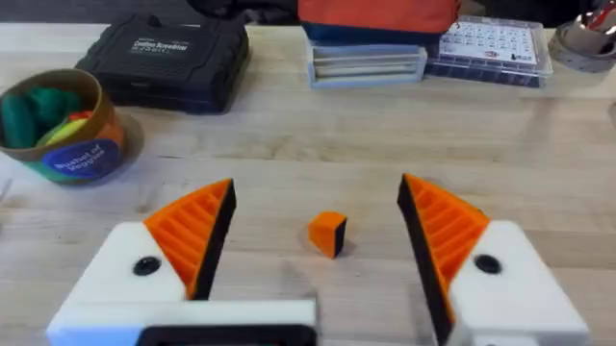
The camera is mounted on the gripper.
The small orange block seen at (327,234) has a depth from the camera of 37 cm.
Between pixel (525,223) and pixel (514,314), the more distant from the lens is pixel (525,223).
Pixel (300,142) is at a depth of 52 cm.
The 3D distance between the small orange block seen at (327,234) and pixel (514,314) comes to 27 cm.
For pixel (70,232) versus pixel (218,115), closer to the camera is pixel (70,232).
